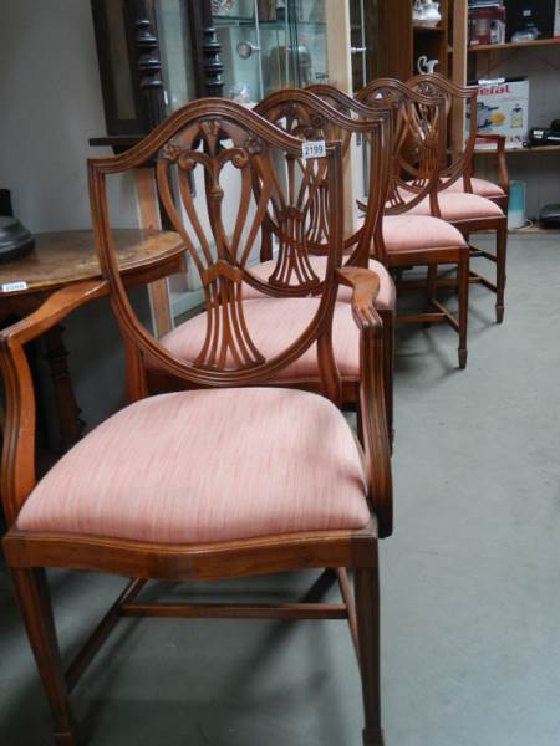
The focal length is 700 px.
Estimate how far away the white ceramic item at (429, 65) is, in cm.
397.3
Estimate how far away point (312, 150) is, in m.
1.12
